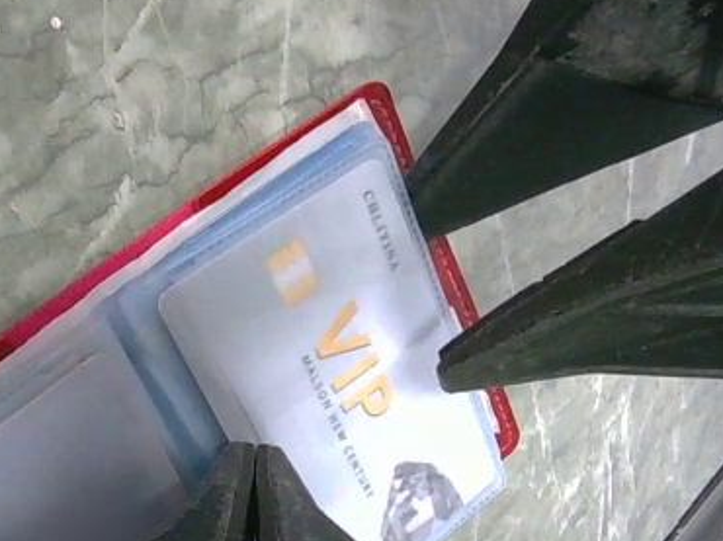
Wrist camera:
Input: Tap the white credit card near (x=55, y=497) on its side farthest from the pale VIP card near (x=311, y=331). Does it scoot right or left as the camera sees it?
Output: right
Input: If this photo were turned upside down, which would then appear lower in it: the white credit card near (x=55, y=497) or the pale VIP card near (x=311, y=331)?
Output: the pale VIP card
Input: Suppose a caption reads 'the white credit card near (x=55, y=497) appears on the right side of the pale VIP card near (x=311, y=331)'. Is the caption in error?
Output: yes
